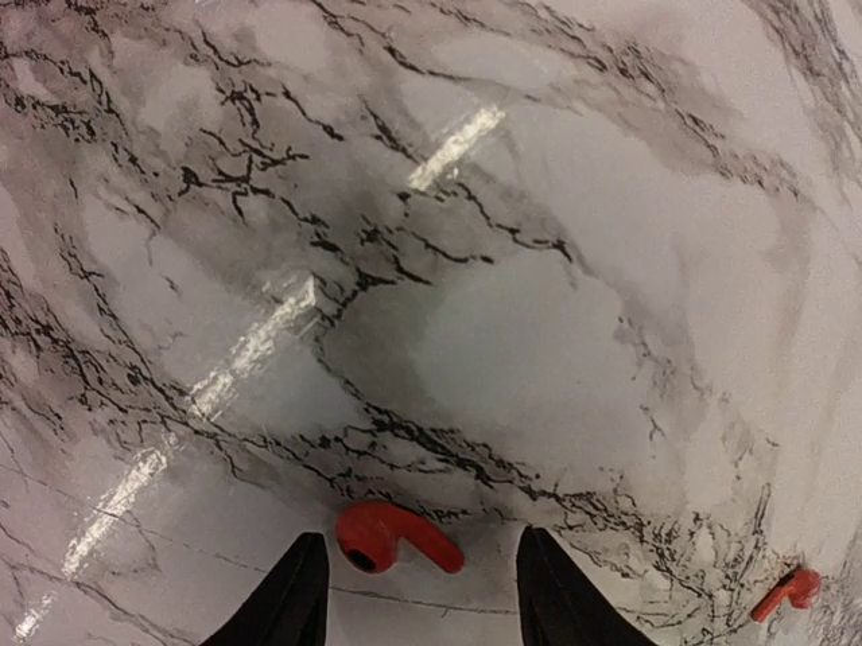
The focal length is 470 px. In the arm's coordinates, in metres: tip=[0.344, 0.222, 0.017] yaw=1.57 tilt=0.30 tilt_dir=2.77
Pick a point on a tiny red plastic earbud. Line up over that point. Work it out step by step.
Tiny red plastic earbud: pixel (369, 528)
Going straight down, the gripper lands at: (422, 543)
Error right in the picture ≈ -0.012 m
Error up in the picture ≈ 0.007 m
Picture right, in the arm's axes = (cos(yaw), sin(yaw)) = (cos(1.57), sin(1.57)) = (0.001, 1.000)
Picture up, in the arm's axes = (-sin(yaw), cos(yaw)) = (-1.000, 0.001)
Move = error right × picture right + error up × picture up = -0.012 × (0.001, 1.000) + 0.007 × (-1.000, 0.001) = (-0.007, -0.012) m
New position = tip + move = (0.344, 0.222) + (-0.007, -0.012) = (0.337, 0.210) m
Length of the move = √((-0.007)² + (-0.012)²) = 0.014 m
Lined up already (within 0.02 m)? 0.014 < 0.02, so yes
